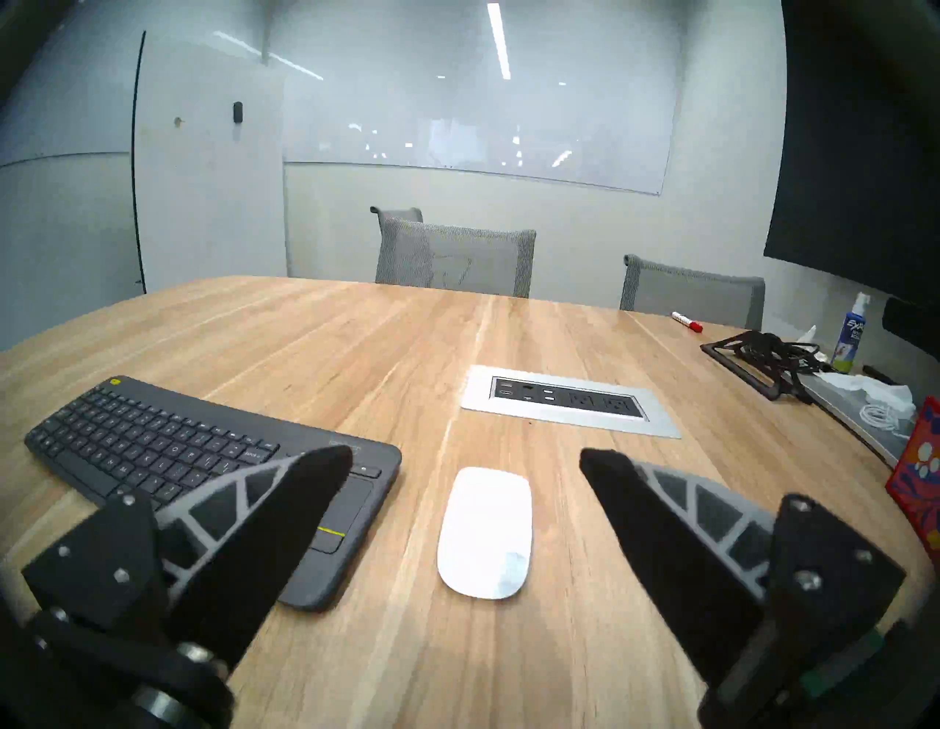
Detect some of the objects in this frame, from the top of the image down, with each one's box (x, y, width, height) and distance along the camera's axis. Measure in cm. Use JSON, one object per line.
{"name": "whiteboard", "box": [271, 0, 415, 193], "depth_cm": 213.0}
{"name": "whiteboard", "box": [134, 32, 153, 261], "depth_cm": 182.2}
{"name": "gray mesh chair", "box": [376, 217, 160, 81], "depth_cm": 105.6}
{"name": "gray mesh chair", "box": [619, 255, 146, 75], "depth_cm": 98.1}
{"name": "black keyboard", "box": [25, 376, 376, 234], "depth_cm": 25.4}
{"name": "white computer mouse", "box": [437, 467, 95, 132], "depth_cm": 22.9}

